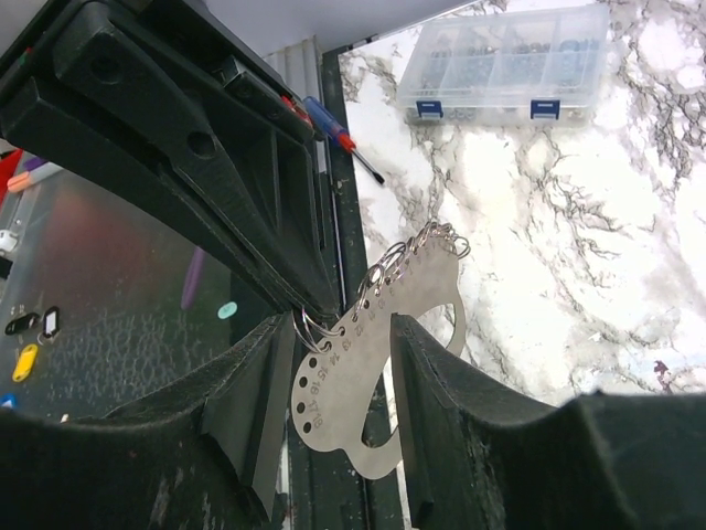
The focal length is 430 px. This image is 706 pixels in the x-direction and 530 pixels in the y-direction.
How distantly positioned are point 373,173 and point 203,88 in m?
0.35

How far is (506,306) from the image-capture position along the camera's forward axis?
374mm

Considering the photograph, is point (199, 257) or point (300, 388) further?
point (199, 257)

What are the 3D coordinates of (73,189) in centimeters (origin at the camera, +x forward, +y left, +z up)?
(68.9, 45.6, 12.7)

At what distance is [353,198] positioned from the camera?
0.49 meters

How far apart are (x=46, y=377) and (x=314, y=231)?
1.642 ft

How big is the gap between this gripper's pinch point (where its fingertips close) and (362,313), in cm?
4.1

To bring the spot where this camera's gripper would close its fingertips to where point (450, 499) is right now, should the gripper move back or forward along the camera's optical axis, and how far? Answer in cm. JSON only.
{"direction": "back", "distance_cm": 8.7}

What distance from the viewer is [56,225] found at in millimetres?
657

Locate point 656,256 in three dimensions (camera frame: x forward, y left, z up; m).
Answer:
(0.352, -0.248, 0.009)

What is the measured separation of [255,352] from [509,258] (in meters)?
0.33

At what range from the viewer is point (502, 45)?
1.544 feet

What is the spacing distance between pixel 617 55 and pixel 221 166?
0.50 metres

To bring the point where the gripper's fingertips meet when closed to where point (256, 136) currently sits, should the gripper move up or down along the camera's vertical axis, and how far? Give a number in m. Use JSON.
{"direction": "up", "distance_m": 0.073}

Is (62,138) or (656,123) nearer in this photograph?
(62,138)

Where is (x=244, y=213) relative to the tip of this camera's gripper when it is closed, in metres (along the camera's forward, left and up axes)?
(0.004, 0.034, 0.039)

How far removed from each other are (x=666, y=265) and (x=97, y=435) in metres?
0.41

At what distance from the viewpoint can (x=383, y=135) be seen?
52.2cm

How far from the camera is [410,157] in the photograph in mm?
490

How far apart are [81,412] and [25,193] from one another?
0.47 m

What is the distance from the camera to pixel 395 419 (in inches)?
14.23

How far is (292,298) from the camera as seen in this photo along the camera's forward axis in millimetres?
167

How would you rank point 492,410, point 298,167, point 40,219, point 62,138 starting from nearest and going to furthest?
1. point 492,410
2. point 62,138
3. point 298,167
4. point 40,219

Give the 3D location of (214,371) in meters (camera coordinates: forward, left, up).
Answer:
(0.094, 0.031, -0.022)

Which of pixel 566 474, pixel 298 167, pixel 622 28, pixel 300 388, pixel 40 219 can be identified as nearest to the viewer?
pixel 566 474

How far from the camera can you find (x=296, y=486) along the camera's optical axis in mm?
360

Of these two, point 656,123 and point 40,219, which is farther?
point 40,219
